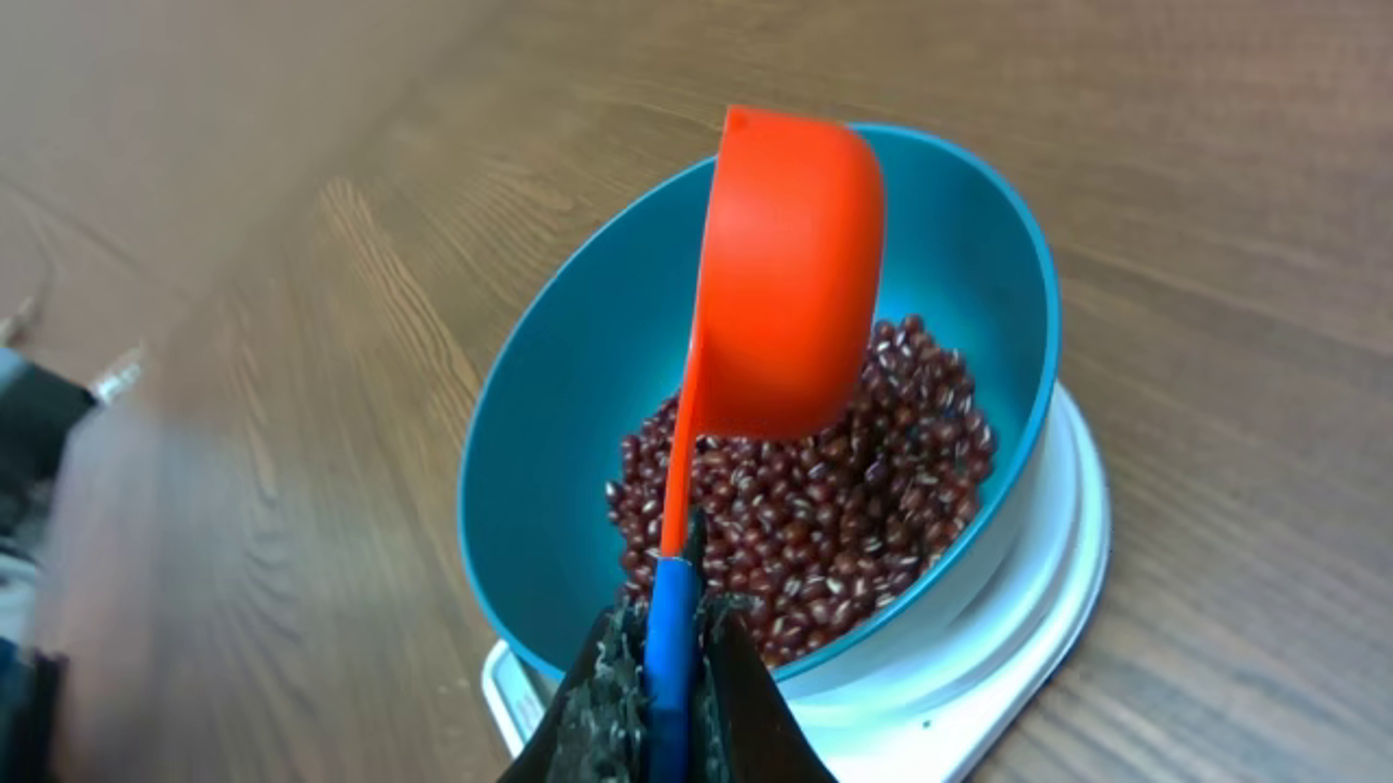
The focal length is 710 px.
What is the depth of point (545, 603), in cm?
18.9
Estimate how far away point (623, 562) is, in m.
0.224
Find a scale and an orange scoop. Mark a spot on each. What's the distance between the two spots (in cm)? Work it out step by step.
Scale: at (921, 736), depth ≈ 18.3 cm
Orange scoop: at (795, 214), depth ≈ 11.2 cm
Difference in the image plane ≈ 12.6 cm
Depth difference = 18.3 − 11.2 = 7.1 cm
Total distance = √(difference in the image plane² + depth difference²) = √(12.6² + 7.1²) = 14.5 cm
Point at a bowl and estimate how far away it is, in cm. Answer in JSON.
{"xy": [588, 368], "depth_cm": 25.1}
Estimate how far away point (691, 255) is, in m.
0.249
